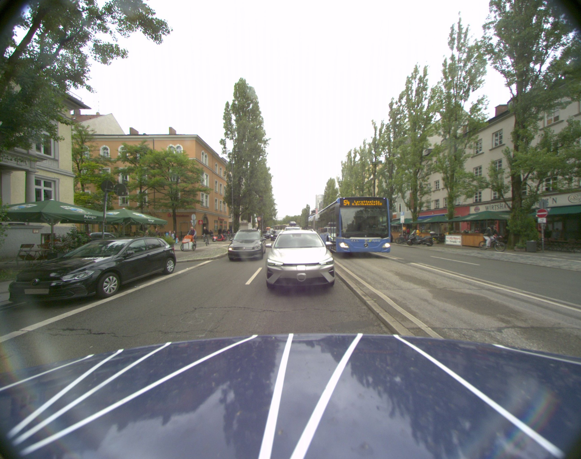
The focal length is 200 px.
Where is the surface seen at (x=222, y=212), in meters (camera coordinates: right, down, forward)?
(-15.43, -4.33, 45.24)

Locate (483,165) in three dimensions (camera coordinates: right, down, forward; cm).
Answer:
(2260, -777, 2403)

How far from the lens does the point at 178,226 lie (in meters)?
33.2

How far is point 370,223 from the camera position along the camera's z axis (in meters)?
11.3

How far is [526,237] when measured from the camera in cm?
1465

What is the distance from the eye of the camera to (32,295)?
409 cm

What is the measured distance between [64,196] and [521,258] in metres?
29.1

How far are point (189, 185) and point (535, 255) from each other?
32866 millimetres

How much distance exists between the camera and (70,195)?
14691 mm

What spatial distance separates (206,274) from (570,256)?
20.8 meters

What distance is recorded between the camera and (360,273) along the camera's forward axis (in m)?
7.07

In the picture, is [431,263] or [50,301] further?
[431,263]

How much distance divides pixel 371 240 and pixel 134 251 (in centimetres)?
936

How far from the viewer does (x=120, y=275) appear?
5315mm

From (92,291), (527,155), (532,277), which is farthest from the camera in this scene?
(527,155)

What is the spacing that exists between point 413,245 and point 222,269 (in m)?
17.8

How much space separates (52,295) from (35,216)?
5704mm

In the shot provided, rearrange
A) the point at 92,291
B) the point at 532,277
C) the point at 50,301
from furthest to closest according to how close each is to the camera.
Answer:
1. the point at 532,277
2. the point at 92,291
3. the point at 50,301

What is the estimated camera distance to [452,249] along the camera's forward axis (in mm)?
16356

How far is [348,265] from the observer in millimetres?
8509

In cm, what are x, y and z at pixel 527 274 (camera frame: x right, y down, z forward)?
(863, 156, 748)

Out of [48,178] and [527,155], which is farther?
[48,178]

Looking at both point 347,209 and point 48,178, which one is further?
point 48,178
